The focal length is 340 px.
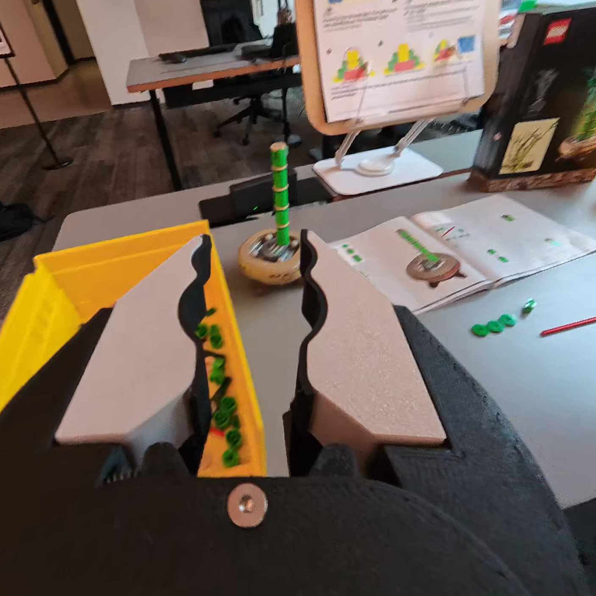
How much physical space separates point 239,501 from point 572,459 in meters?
0.372

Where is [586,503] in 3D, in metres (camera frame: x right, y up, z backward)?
(0.207, -0.147, -0.296)

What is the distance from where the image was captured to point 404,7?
515mm

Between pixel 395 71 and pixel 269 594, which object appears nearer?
pixel 269 594

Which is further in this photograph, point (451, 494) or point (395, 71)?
point (395, 71)

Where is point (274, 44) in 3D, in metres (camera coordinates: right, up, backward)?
(-0.114, 1.164, -1.454)

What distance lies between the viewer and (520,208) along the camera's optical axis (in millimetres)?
605

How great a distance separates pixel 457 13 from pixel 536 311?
0.479 metres

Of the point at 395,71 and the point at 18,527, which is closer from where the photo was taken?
the point at 18,527

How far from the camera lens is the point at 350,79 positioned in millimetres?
533

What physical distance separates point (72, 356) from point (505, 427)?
91 millimetres

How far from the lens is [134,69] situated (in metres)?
1.603

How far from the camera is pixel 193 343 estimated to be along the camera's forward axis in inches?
3.20

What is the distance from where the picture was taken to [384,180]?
2.245 feet

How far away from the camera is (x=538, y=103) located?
1.784 feet

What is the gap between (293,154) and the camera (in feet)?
8.438

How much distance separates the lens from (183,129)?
3108mm

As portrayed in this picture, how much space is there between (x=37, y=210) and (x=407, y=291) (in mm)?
2577

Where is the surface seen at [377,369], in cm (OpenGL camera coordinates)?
(1.7, -1.5, -8.0)

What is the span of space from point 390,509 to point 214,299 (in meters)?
0.407

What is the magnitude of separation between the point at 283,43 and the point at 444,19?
1.227m
